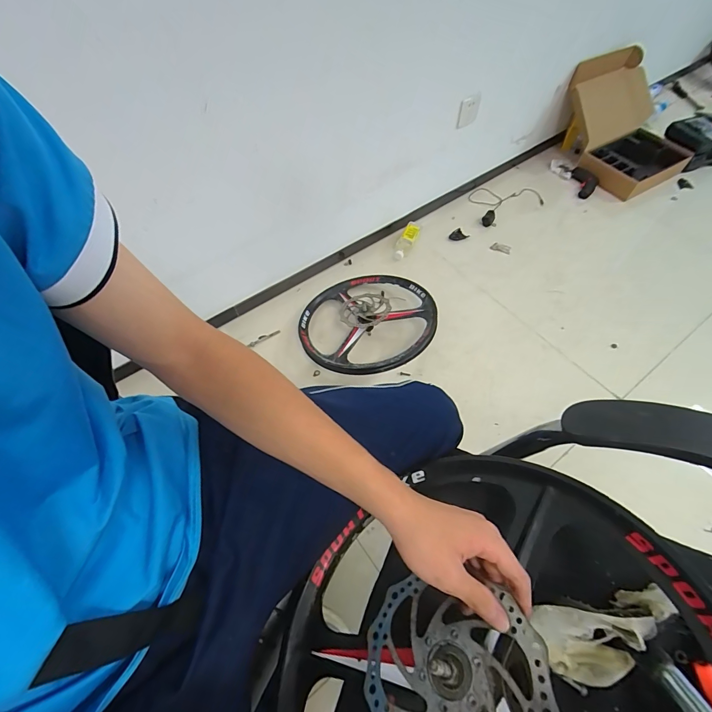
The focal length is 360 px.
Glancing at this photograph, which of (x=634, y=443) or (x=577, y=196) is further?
(x=577, y=196)

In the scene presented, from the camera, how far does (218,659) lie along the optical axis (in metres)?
0.370

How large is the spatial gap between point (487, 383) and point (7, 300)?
3.401 feet

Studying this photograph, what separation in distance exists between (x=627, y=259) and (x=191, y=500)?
157.9 cm

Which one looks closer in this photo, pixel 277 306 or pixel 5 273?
pixel 5 273

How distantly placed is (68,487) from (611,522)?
470 mm

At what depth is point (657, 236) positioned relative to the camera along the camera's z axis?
1370 millimetres

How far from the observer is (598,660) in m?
0.369

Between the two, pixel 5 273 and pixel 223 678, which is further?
pixel 223 678

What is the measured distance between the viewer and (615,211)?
1.432 metres

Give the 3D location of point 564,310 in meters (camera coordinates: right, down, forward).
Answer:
(0.693, -0.153, 1.203)

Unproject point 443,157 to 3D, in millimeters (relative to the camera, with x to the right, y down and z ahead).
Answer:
(323, -731, 1330)

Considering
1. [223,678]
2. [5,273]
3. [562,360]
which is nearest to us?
[5,273]

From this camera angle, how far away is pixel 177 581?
357mm

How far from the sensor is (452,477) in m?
0.449

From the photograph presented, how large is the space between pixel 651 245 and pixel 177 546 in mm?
1739

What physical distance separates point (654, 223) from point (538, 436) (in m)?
1.488

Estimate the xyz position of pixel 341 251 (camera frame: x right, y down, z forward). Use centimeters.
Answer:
(-5.3, -37.6, 130.8)

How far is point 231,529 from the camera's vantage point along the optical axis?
1.277 ft

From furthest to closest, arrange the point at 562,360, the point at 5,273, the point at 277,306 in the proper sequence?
the point at 277,306 > the point at 562,360 > the point at 5,273

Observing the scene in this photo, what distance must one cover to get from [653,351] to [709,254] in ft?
1.843

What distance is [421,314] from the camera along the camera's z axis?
1.075 metres

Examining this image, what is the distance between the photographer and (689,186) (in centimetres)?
154.8
